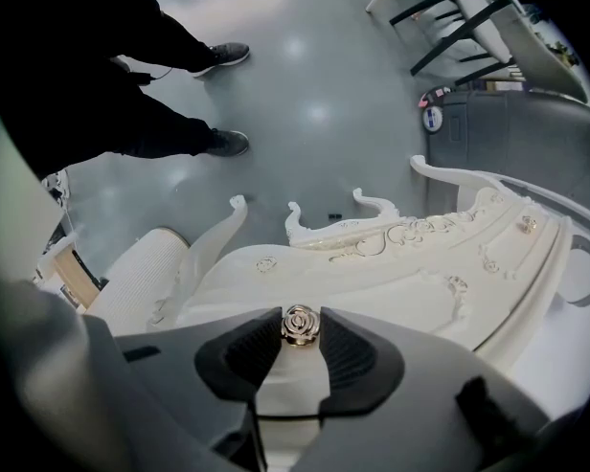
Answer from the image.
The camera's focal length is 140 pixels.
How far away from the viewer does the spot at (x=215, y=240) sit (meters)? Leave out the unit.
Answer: 0.392
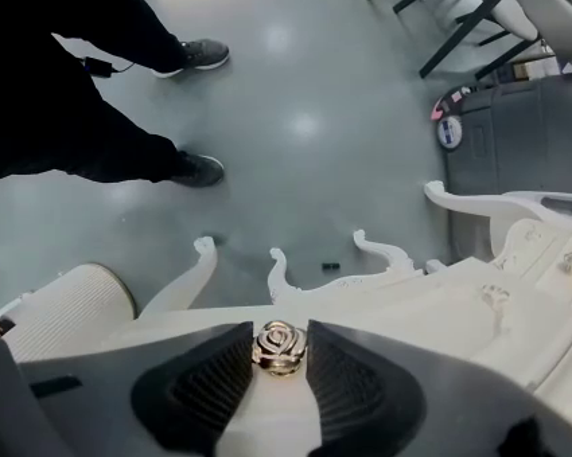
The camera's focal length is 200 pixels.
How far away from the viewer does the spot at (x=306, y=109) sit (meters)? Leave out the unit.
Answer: 0.683
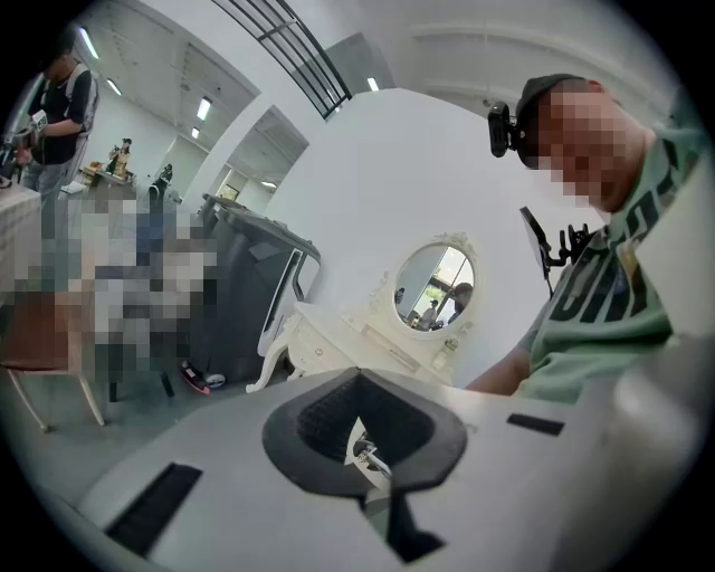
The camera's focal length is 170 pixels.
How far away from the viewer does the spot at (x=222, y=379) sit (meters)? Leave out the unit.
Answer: 0.833
